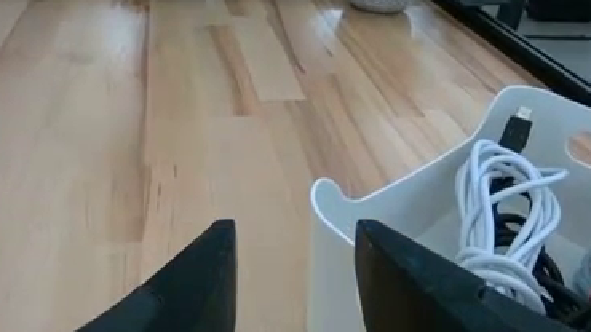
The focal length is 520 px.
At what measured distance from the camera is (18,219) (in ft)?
0.91

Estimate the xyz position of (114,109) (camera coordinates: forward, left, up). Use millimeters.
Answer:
(386, 140, 43)

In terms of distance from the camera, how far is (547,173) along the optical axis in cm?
28.7

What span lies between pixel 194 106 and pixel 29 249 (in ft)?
0.59

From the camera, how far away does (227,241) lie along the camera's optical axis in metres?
0.09

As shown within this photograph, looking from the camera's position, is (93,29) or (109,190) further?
(93,29)

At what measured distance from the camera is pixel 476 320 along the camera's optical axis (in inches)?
2.61

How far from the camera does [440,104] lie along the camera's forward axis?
1.528 ft

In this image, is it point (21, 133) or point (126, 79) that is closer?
point (21, 133)

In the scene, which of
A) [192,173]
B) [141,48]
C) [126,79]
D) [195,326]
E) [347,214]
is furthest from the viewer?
[141,48]

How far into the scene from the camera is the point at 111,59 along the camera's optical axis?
1.488 feet

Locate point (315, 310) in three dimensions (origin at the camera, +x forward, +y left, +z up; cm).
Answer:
(22.5, -0.8, -6.2)

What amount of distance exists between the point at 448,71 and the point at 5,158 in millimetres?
408

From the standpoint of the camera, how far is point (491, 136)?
30.9 centimetres

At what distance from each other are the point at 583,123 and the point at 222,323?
0.28 m

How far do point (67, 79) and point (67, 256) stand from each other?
0.21 meters

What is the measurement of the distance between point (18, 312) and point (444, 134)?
32.5 centimetres

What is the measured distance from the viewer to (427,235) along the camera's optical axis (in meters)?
0.32

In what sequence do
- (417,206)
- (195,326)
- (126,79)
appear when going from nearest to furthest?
(195,326) < (417,206) < (126,79)

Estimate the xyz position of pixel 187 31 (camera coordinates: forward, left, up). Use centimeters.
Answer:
(53.1, 11.4, 14.1)

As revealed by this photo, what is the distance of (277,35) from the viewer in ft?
1.80

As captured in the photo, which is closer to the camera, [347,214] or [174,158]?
[347,214]

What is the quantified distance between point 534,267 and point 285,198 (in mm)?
144
